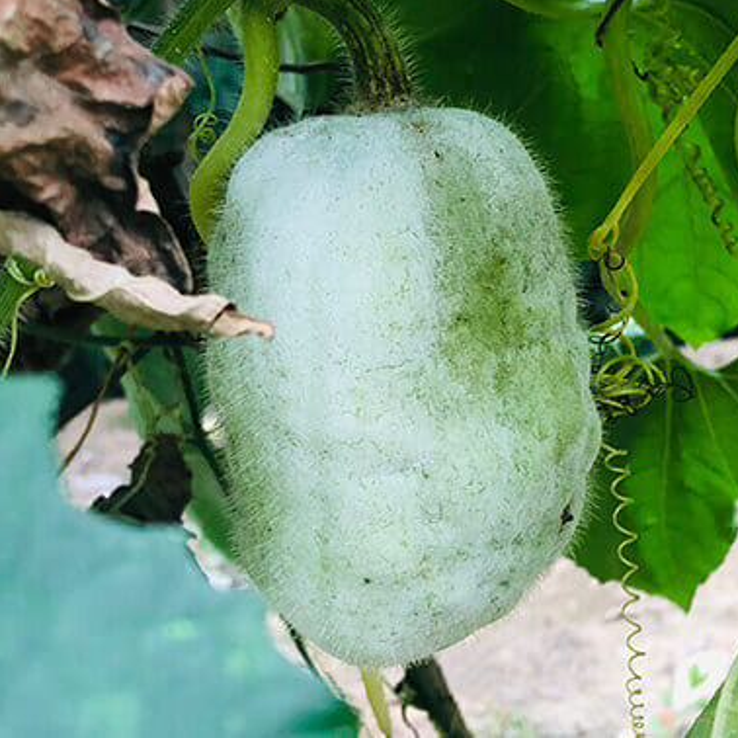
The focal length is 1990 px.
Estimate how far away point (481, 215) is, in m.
0.737
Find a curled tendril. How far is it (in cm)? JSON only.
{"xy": [701, 180], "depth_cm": 101.2}
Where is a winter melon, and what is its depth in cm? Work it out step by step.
Position in the image: (399, 377)
Opposite edges: (391, 112), (410, 658)
Size in the image = √((410 − 391)² + (658 − 112)²) = 546 px
True size ≈ 19.9 cm
Depth = focal length × true size ÷ size in the image = 1990 × 19.9 ÷ 546 = 72.5 cm
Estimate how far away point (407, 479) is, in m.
0.705
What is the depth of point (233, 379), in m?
0.732
